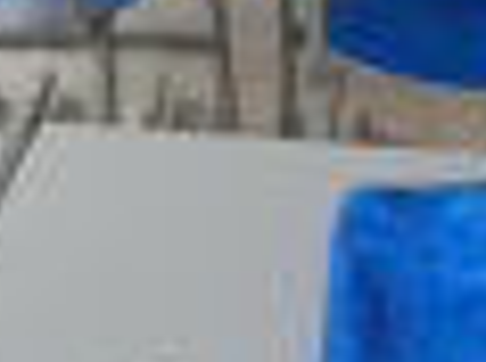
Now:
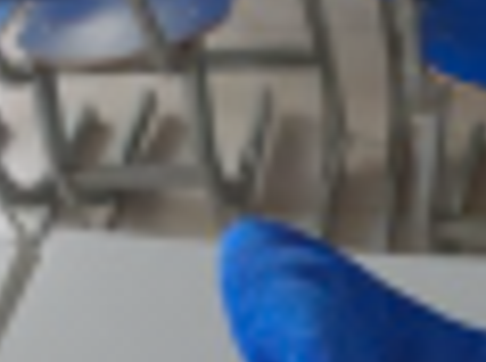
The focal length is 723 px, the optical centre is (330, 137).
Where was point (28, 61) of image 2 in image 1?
out of view
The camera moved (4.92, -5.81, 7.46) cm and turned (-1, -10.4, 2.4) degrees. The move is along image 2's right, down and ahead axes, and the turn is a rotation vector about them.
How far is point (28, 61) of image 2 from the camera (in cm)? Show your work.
Match in image 1: out of view, so can't triangulate
Depth ≈ 115.4 cm
